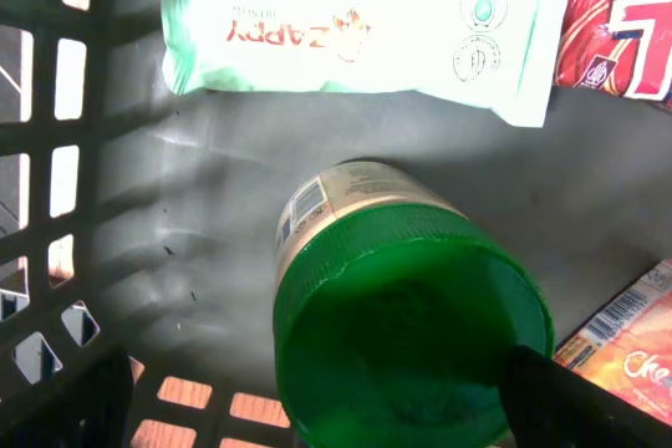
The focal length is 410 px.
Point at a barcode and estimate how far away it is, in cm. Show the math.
Pixel: (606, 324)
Edge pixels: (596, 335), (640, 293)
Apparent size = √((640 - 596)² + (335 - 293)²) = 61 px
Real size ≈ 2.5 cm
Distance = focal length × real size / apparent size = 410 × 2.5 / 61 = 16.8 cm
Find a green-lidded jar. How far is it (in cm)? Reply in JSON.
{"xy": [407, 303], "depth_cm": 8.6}
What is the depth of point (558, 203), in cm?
16.7
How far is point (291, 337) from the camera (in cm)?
8.6
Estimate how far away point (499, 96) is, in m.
0.132
